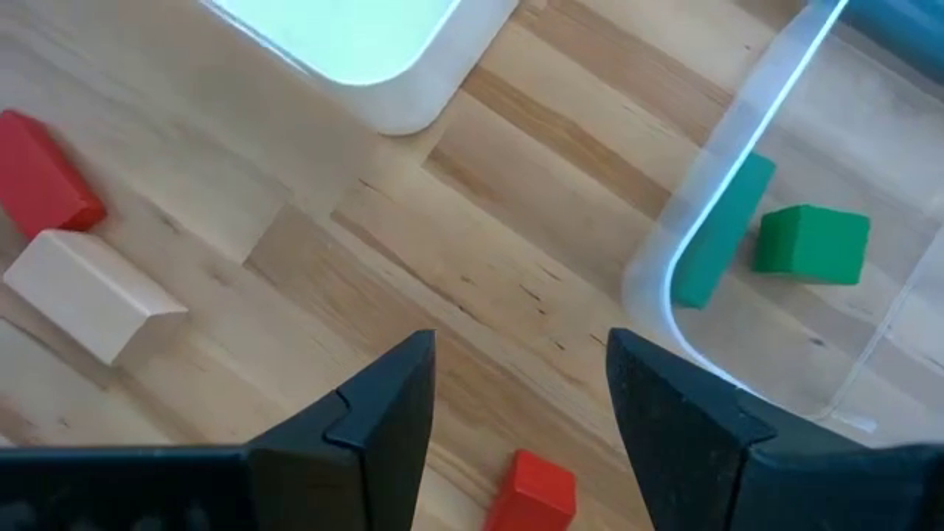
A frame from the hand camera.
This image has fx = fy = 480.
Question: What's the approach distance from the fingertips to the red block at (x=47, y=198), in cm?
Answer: It's 12.5 cm.

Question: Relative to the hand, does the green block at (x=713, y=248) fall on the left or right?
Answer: Right.

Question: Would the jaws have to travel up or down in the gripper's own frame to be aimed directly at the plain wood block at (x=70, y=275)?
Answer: Move the gripper down.

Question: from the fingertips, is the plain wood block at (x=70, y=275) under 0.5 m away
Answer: Yep.

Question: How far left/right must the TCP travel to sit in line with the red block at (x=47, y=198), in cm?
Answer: About 21.6 cm left.

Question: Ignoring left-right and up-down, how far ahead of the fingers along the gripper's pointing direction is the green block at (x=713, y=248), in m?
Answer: 0.106 m ahead.

